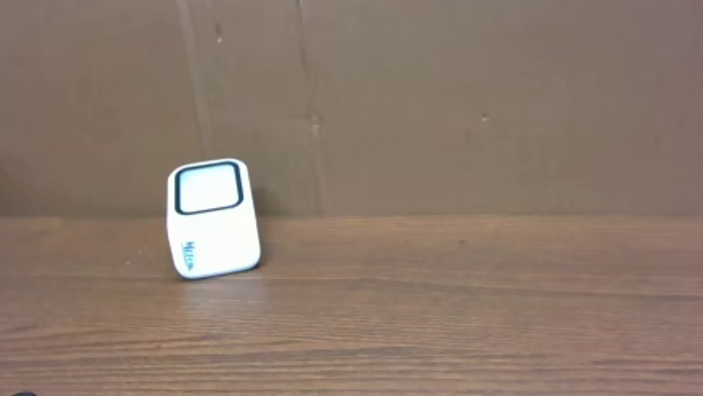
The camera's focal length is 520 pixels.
How far is the spot at pixel (36, 76) located from the spot at pixel (461, 383)?
Options: 65.0cm | 95.2cm
-> 65.0cm
Determine the distance from the spot at pixel (369, 106) to the spot at pixel (607, 380).
Options: 19.5cm | 69.5cm | 36.8cm
-> 36.8cm
Based on this photo, what's the distance between the spot at pixel (122, 76) and the spot at pixel (338, 315)?
Options: 20.7cm | 10.2cm | 42.2cm | 5.0cm
-> 42.2cm
What's the camera depth reading for the spot at pixel (369, 106)?
Options: 59.8cm | 28.9cm
-> 59.8cm
